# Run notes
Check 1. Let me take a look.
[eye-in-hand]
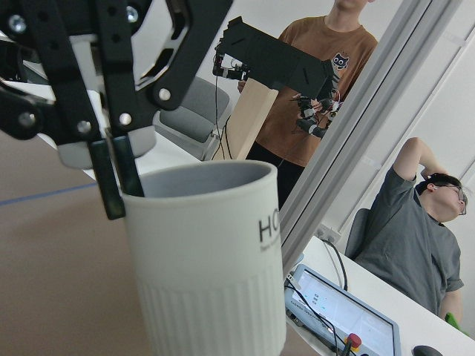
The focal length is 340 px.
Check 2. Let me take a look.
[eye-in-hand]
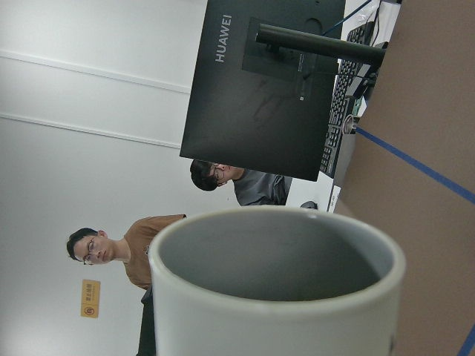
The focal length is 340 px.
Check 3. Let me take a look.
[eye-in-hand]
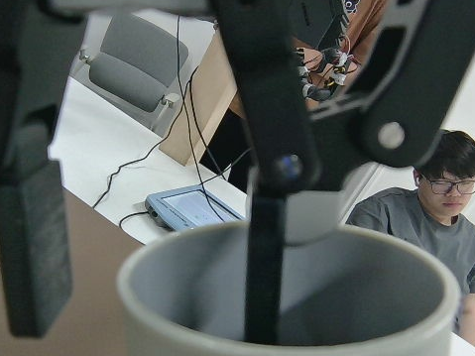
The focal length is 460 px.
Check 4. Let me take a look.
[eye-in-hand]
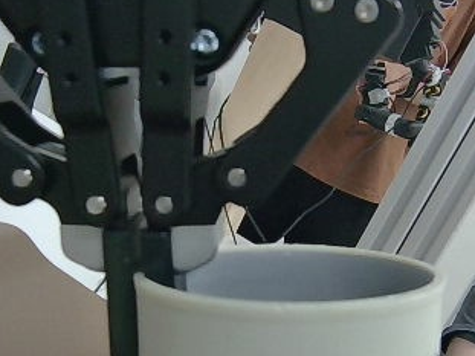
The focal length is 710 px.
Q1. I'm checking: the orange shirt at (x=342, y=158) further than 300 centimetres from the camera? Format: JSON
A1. {"estimate": false}

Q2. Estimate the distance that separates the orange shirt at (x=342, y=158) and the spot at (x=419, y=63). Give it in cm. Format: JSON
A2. {"estimate_cm": 44.1}

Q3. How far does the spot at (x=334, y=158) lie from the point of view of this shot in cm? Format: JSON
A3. {"estimate_cm": 163.6}

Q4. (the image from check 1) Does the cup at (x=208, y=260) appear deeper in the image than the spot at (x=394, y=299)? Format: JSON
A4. {"estimate": false}

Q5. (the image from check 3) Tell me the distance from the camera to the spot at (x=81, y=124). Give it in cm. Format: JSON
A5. {"estimate_cm": 113.3}

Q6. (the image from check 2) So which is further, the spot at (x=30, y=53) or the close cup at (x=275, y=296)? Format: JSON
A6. {"estimate": "spot at (x=30, y=53)"}

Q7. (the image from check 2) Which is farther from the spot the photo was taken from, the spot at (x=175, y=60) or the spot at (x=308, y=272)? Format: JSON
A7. {"estimate": "spot at (x=175, y=60)"}

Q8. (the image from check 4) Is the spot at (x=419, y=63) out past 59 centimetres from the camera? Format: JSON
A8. {"estimate": true}

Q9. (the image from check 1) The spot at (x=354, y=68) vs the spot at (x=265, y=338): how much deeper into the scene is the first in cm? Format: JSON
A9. {"estimate_cm": 135.6}

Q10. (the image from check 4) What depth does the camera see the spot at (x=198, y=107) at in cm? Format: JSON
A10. {"estimate_cm": 17.8}

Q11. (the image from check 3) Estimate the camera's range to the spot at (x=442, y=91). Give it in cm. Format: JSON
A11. {"estimate_cm": 8.4}

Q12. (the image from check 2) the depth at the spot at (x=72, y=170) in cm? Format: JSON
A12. {"estimate_cm": 264.2}

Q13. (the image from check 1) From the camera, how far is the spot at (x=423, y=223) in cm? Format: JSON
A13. {"estimate_cm": 142.9}

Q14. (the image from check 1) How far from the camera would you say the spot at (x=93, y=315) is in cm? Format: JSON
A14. {"estimate_cm": 44.8}

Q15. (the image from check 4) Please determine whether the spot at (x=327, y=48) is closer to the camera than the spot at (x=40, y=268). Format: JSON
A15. {"estimate": true}

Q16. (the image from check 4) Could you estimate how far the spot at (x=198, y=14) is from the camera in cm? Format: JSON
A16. {"estimate_cm": 16.6}

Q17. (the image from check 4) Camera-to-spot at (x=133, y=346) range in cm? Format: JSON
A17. {"estimate_cm": 18.0}

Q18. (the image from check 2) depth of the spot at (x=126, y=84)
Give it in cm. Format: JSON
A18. {"estimate_cm": 246.3}

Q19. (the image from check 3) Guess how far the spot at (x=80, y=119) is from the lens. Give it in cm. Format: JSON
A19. {"estimate_cm": 116.1}

